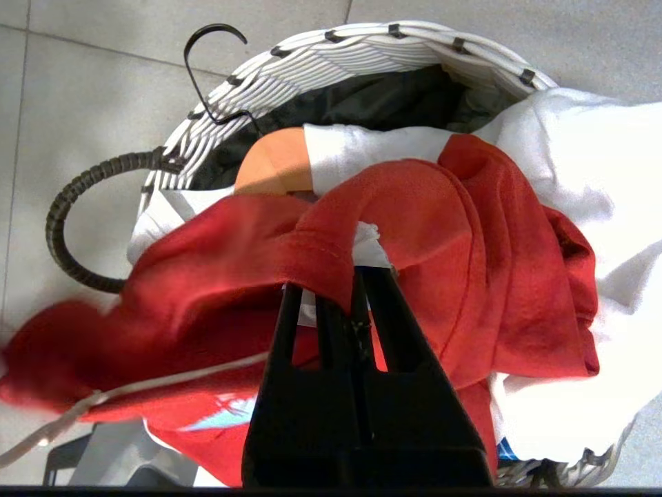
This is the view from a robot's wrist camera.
What's the distance to the red fabric at x=407, y=228 from the camera position? Round it.

About 14 centimetres

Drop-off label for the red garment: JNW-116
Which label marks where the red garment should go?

The red garment should go to the spot labelled JNW-116.

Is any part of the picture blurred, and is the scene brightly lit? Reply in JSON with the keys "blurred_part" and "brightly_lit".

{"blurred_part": "left end of the red garment", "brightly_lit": true}

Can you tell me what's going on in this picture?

A black gripper is holding a red garment over a white basket filled with clothes on a tiled floor.

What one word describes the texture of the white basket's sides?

Woven

